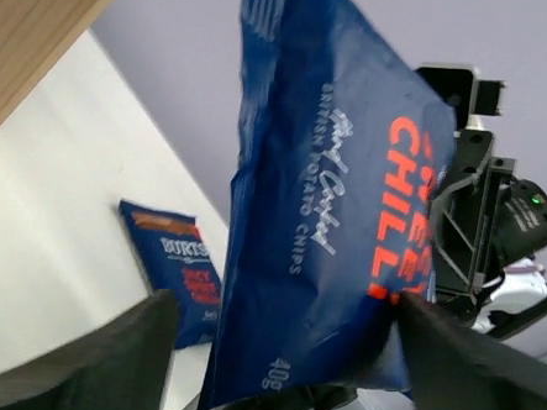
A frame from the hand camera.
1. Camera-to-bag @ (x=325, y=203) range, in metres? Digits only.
0.119
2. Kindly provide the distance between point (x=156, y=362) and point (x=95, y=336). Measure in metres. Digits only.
0.027
